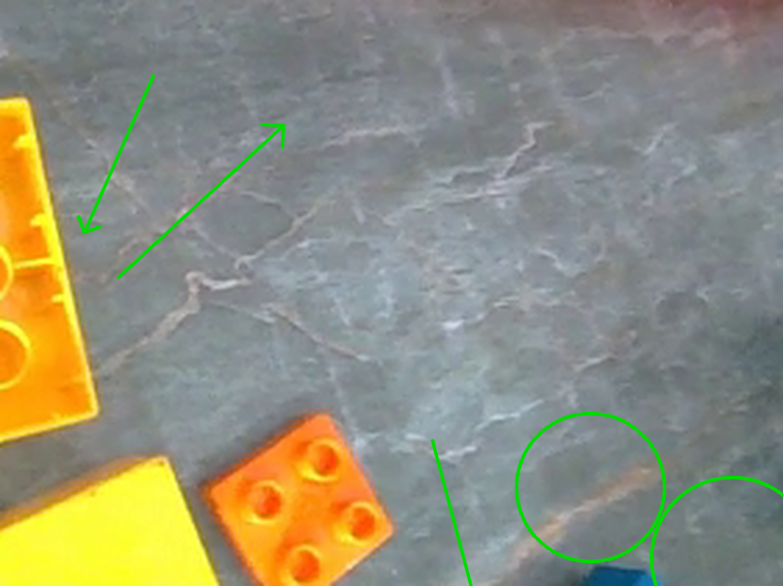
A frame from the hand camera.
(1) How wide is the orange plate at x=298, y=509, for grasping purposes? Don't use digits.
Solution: Three centimetres
